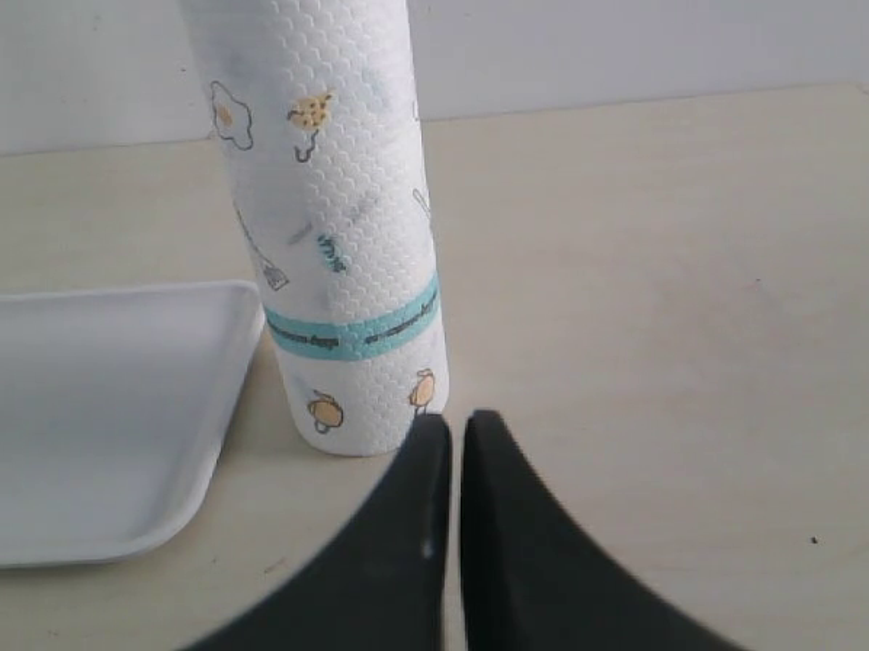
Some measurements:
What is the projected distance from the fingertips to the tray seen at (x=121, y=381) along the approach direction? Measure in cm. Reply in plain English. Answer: Close to 26.0 centimeters.
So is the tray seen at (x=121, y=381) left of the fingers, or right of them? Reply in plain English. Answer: Left, I think.
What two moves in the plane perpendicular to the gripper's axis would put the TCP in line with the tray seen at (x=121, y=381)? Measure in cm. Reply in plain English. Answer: Move the gripper 18.9 centimeters left and 12.8 centimeters down.
